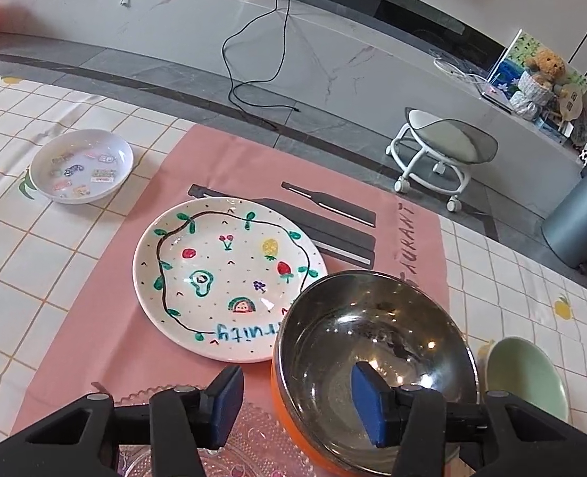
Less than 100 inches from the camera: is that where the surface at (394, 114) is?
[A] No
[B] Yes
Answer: [B]
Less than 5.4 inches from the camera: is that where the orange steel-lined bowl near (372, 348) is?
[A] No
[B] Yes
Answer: [A]
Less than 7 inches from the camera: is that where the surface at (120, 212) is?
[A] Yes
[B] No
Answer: [B]
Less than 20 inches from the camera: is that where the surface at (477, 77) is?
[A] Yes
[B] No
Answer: [B]
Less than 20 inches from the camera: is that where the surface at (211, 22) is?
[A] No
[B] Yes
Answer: [A]
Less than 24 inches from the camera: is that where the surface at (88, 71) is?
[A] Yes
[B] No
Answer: [B]
